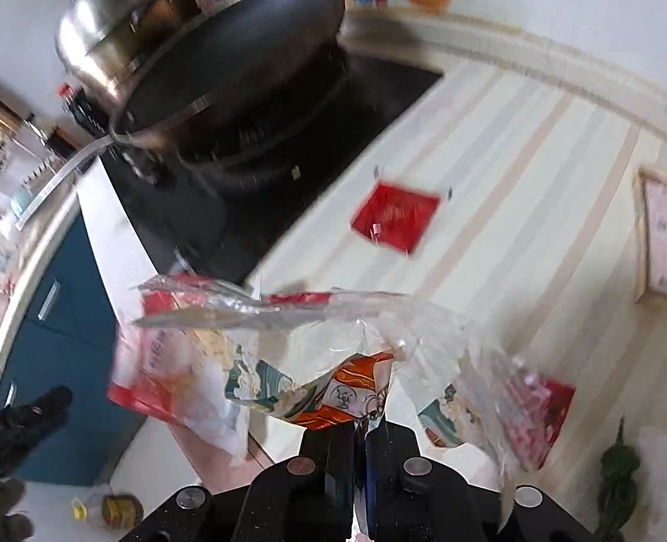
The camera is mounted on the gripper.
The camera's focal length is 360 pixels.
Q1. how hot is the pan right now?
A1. Can't tell from a photo.

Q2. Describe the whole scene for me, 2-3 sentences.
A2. A black gripper is at an opened, crumpled clear plastic package with colorful printing, above a counter with pale stripes. A small red packet lies on the counter, and a dark pan sits on a black cooktop at the upper left. Blue cabinets are on the left, and a dark green item is at the lower right.

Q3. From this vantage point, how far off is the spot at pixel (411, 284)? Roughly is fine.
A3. 262mm

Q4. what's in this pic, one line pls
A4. A wrist-camera view of a black gripper at a torn plastic food package over a striped kitchen counter, with a pan on a black cooktop behind it.

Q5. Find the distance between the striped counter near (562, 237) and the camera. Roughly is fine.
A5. 225mm

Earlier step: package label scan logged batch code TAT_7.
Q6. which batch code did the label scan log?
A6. The label scan logged batch code TAT_7.

